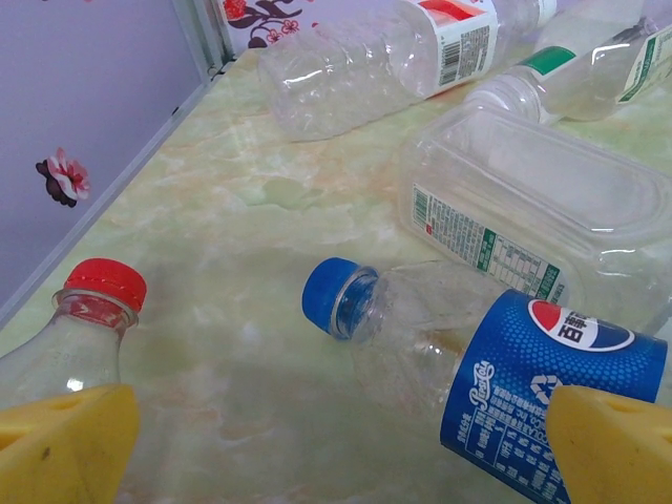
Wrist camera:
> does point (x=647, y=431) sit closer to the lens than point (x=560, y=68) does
yes
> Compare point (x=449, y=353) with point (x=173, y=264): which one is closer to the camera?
point (x=449, y=353)
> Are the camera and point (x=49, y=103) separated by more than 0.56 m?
no
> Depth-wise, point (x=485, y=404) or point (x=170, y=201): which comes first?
point (x=485, y=404)
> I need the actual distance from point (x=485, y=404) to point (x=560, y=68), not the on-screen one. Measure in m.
about 0.201 m
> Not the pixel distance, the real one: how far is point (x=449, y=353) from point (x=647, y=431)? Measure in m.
about 0.052 m
